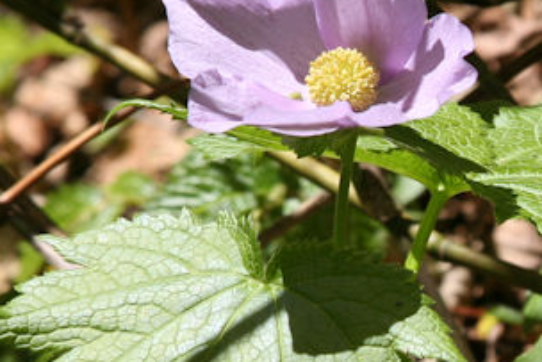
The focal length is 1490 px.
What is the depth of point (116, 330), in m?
0.35
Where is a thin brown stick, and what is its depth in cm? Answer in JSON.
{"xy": [439, 241], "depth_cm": 46.3}
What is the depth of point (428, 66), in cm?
34.5
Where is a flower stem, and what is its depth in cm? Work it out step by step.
Pixel: (344, 193)
Opposite edges: (339, 248), (350, 134)
Size in the image = √((350 - 339)² + (248 - 134)²) = 115 px
True size ≈ 2.9 cm
Distance from the camera = focal length · true size / size in the image = 1490 · 2.9 / 115 = 37.6 cm
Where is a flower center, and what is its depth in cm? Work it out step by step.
Pixel: (343, 79)
Opposite edges: (307, 74), (377, 82)
Size in the image = √((377 - 307)² + (82 - 74)²) = 70 px
True size ≈ 1.7 cm
Distance from the camera = focal length · true size / size in the image = 1490 · 1.7 / 70 = 36.2 cm
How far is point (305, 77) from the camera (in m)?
0.37
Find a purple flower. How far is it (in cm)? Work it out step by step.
Pixel: (318, 36)
Opposite edges: (172, 47), (464, 25)
Size in the image = √((464 - 172)² + (47 - 25)²) = 293 px
True size ≈ 7.0 cm
Distance from the camera = focal length · true size / size in the image = 1490 · 7.0 / 293 = 35.6 cm
